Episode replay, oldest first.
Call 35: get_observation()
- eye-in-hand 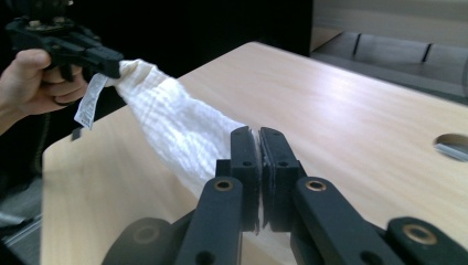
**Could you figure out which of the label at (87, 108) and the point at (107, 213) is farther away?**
point at (107, 213)

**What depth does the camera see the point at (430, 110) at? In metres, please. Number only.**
0.360

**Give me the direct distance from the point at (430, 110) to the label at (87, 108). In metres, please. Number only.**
0.484

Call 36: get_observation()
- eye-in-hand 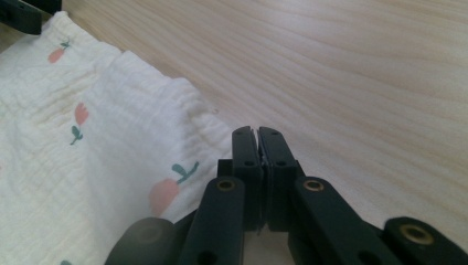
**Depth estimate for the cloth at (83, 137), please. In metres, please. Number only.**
0.129

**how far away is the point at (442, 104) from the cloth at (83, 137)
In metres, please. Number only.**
0.180

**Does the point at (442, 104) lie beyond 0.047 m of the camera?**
yes

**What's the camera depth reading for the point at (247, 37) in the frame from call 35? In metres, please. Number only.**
1.222

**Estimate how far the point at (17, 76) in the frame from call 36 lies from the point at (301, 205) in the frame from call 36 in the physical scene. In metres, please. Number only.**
0.238

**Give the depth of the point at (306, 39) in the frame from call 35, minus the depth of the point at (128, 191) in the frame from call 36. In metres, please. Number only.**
1.203

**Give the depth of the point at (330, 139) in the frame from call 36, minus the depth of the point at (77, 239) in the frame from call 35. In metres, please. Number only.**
-0.222

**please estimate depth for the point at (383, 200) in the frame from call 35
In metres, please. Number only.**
0.276

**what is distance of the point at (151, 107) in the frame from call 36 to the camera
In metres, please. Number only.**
0.105

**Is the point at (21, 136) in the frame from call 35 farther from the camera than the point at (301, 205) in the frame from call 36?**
yes

